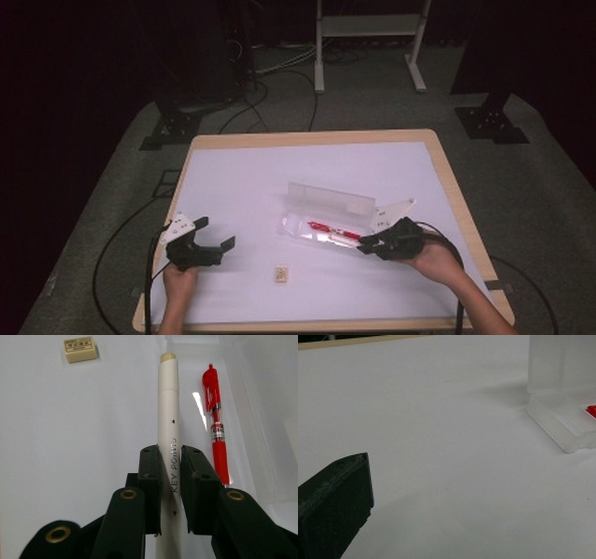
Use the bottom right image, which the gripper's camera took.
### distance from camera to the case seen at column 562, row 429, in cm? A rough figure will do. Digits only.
21

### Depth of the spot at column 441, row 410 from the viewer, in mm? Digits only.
248

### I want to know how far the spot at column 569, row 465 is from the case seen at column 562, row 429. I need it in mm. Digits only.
35

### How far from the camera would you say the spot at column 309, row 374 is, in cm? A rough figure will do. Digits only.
29

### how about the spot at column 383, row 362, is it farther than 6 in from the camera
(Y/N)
Y

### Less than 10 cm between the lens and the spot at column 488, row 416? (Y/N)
N

